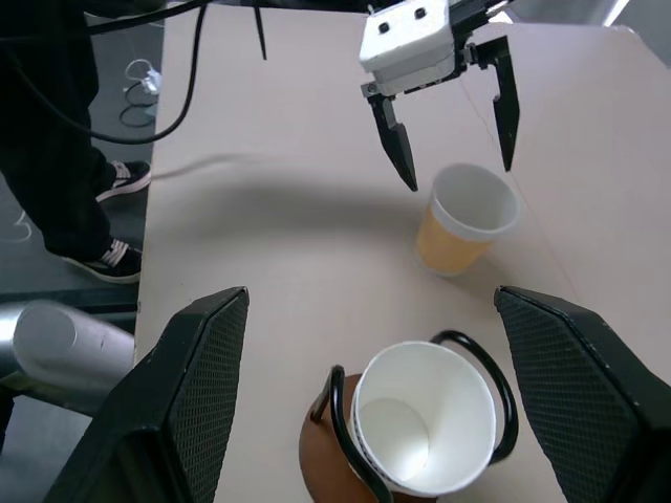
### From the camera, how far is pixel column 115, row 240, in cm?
109.5 cm

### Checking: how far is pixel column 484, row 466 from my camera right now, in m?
0.197 m

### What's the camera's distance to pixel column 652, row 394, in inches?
2.4 in

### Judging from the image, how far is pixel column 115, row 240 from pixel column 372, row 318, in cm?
96.1 cm

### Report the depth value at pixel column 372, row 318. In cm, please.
35.4 cm

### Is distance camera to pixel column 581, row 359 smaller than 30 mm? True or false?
False

